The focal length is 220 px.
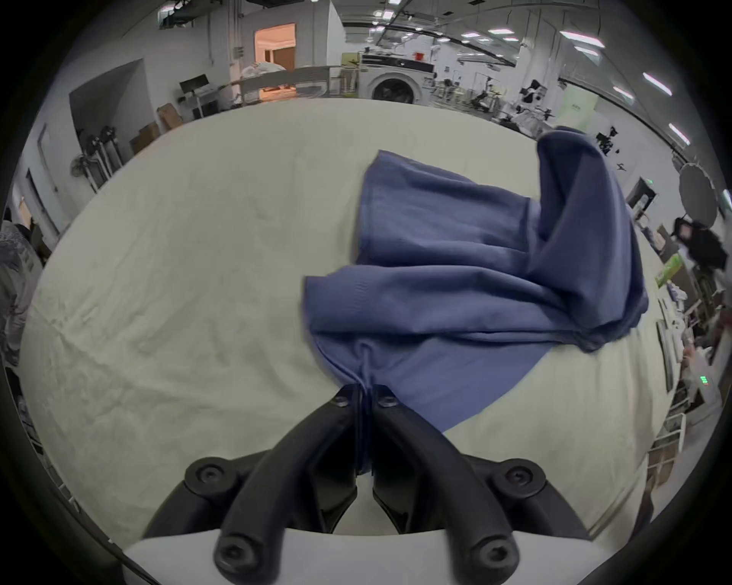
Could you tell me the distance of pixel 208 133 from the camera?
0.38 m

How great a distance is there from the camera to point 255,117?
0.42 metres

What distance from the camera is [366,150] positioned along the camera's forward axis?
400mm

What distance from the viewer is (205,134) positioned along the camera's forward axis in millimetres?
371
